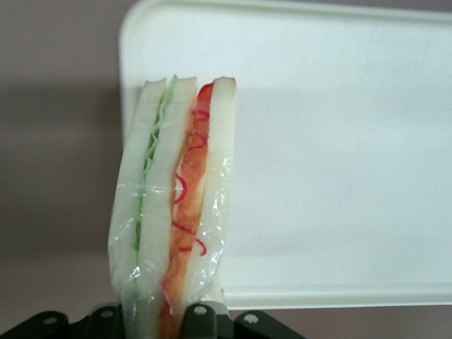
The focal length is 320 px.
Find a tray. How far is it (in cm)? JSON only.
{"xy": [339, 134], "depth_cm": 26.4}
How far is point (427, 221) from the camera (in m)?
0.30
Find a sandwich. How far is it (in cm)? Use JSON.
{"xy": [176, 217], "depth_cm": 12.7}
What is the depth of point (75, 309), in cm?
30.6
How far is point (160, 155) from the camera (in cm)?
14.0
